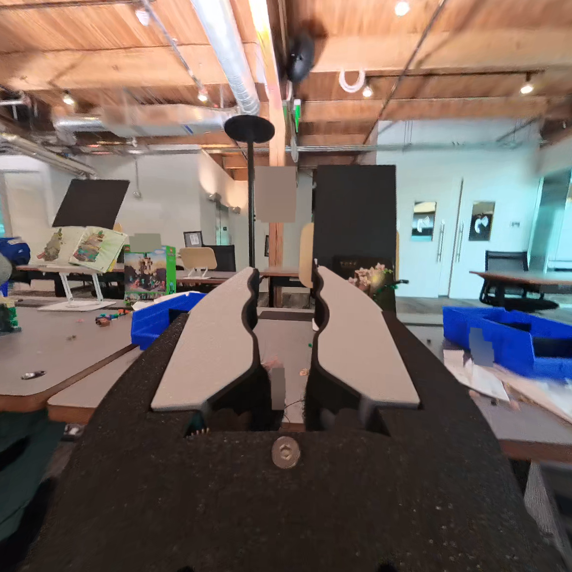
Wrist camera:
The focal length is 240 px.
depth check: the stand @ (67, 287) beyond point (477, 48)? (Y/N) N
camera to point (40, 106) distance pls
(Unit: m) 4.16
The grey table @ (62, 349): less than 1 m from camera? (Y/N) Y
